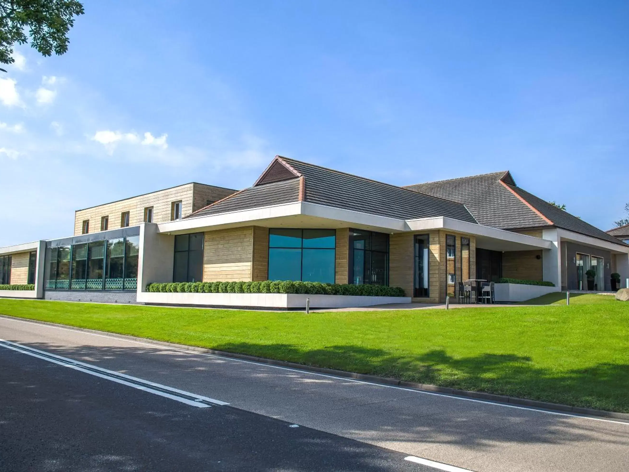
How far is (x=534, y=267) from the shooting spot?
1363 inches

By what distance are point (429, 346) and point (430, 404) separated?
5.02 metres

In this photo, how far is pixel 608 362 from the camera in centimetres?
1107

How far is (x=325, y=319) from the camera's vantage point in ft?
63.7

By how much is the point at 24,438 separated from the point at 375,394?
555 cm

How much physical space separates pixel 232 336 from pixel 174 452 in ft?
36.0

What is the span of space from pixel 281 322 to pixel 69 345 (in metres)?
7.17

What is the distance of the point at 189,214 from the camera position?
3692 cm

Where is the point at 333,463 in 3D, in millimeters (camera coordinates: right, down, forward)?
(193, 2285, 5256)

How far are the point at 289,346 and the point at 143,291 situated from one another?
19116mm

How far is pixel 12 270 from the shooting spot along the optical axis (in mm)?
52366

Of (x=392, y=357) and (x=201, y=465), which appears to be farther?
(x=392, y=357)

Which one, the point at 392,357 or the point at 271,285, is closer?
the point at 392,357

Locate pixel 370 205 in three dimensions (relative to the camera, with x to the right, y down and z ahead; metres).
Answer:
(3.01, -1.65, 28.21)

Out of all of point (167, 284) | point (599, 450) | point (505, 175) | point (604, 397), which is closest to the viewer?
point (599, 450)

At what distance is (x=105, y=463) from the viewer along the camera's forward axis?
16.7ft

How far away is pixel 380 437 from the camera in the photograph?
636cm

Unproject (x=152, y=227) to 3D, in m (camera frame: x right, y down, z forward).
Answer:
(-9.84, -0.53, 31.60)

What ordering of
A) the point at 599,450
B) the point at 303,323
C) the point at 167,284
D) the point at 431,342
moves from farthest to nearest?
the point at 167,284 > the point at 303,323 > the point at 431,342 > the point at 599,450

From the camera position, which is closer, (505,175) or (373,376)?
(373,376)

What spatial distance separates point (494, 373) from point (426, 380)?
1414 millimetres

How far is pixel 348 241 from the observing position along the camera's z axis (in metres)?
26.0

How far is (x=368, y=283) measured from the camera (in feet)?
89.2
